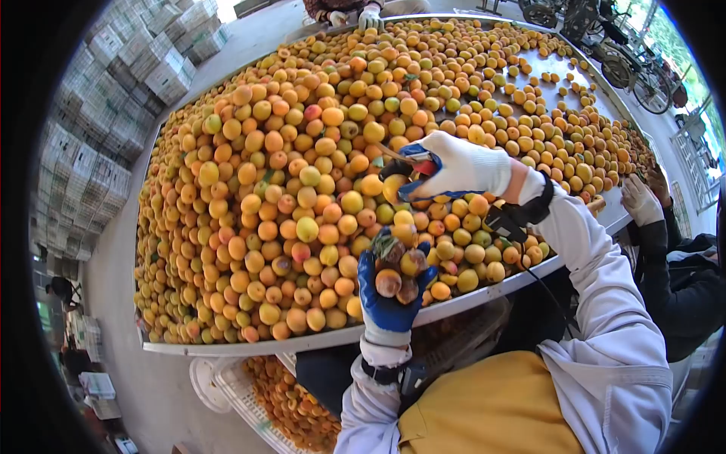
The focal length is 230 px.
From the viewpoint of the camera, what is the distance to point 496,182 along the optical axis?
0.245m

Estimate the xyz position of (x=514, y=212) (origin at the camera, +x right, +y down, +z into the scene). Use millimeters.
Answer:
(178, -22, 275)

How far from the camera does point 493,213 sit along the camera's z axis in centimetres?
29.1

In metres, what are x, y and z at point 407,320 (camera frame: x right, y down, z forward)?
(0.037, 0.135, 0.325)

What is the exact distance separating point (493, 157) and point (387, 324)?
0.866ft

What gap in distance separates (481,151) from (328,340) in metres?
0.394

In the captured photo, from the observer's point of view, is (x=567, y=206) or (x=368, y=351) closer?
(x=567, y=206)

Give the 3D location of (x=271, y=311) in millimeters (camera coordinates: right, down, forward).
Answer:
(-213, 159, 393)

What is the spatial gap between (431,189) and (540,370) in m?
0.278

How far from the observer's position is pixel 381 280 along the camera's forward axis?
0.302 meters

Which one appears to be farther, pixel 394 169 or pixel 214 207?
pixel 214 207

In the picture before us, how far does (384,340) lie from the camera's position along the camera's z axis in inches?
12.09

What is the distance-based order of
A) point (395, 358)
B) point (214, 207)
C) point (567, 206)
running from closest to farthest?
point (567, 206) → point (395, 358) → point (214, 207)

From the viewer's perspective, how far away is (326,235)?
42.1 centimetres

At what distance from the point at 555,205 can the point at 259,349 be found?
0.577 metres

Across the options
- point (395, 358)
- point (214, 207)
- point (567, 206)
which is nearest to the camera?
point (567, 206)

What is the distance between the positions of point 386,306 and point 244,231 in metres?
0.332

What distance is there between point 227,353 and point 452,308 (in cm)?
50.4

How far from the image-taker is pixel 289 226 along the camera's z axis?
41.9 centimetres

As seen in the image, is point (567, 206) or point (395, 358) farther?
point (395, 358)

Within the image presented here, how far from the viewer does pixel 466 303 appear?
0.385 metres

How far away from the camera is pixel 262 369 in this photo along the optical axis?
2.205ft

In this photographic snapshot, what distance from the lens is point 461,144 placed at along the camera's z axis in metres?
0.242
